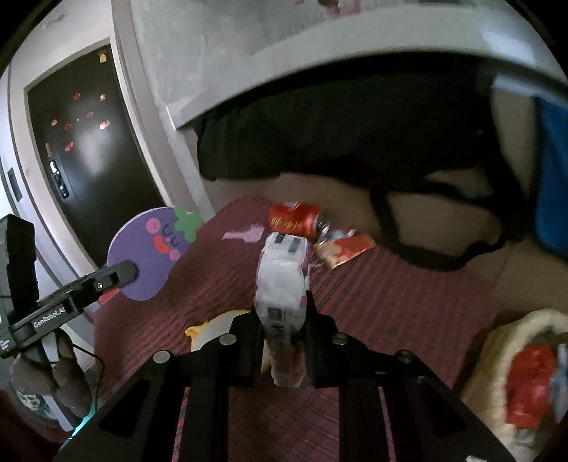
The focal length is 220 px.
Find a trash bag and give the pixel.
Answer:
(497, 359)

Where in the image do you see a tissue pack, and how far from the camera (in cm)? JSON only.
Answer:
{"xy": [282, 281], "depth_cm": 8.5}

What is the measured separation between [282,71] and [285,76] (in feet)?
0.051

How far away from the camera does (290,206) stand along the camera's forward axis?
41.0 cm

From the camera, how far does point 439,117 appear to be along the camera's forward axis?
0.510 ft

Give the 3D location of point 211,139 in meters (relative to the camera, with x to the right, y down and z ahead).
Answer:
(-0.181, -0.259, 0.494)

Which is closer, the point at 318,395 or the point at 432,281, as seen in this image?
the point at 318,395

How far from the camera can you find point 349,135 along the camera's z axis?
245 mm

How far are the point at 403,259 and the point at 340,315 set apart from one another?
13.2cm

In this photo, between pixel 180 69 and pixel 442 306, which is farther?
pixel 180 69

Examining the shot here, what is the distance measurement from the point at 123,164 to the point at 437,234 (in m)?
2.299

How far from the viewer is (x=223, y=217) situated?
534 mm

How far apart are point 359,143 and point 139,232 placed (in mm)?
262

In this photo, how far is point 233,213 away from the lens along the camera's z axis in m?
0.532

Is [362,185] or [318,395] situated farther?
[362,185]

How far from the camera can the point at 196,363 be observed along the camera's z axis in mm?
62

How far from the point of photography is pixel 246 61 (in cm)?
27.5

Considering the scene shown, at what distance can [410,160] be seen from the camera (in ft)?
0.706

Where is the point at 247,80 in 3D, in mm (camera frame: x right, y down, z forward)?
(-62, -284, 307)
